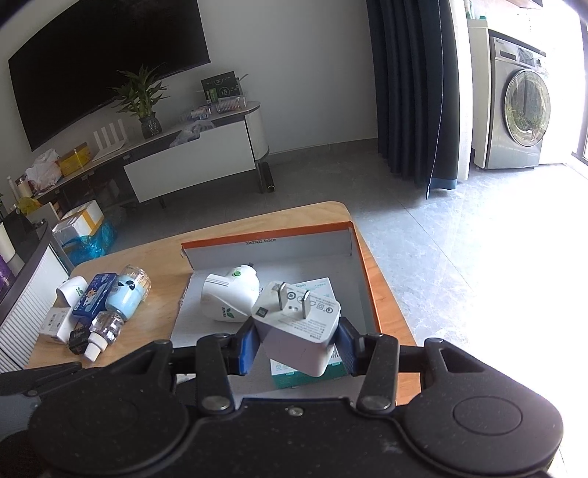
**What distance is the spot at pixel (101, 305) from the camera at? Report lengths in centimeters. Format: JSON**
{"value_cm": 31.7}

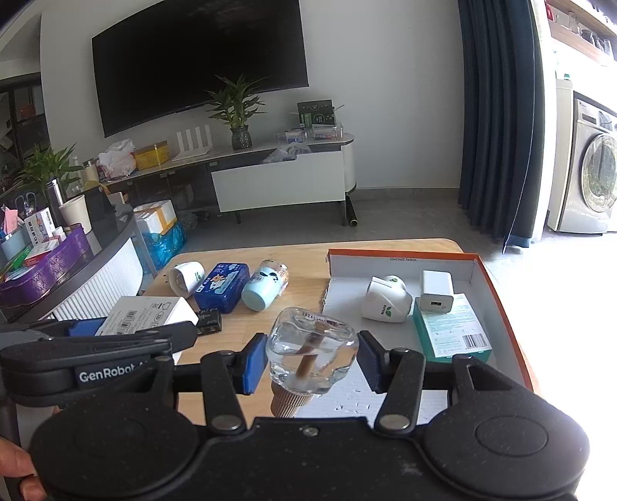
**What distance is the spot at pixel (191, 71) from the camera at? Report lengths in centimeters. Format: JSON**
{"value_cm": 120.6}

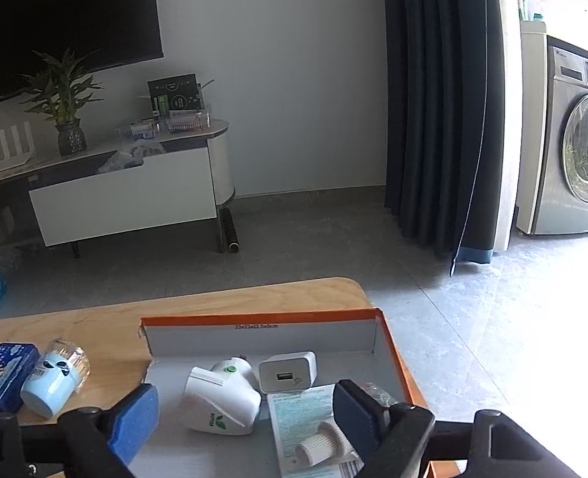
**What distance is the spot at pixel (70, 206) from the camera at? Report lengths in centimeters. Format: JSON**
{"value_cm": 108.4}

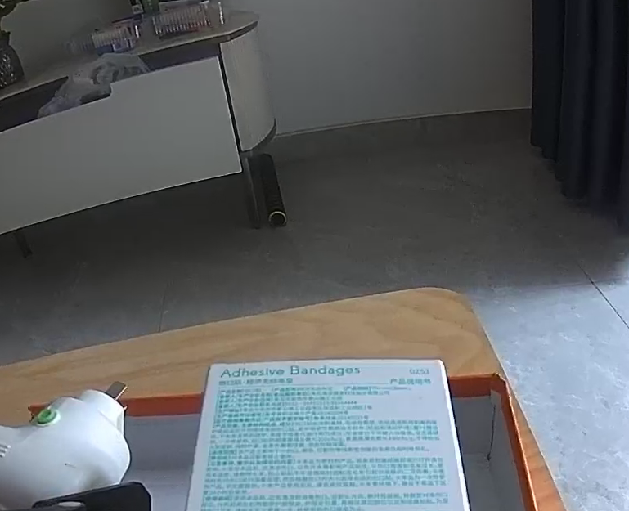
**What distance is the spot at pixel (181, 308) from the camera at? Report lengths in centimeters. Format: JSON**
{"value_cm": 110.8}

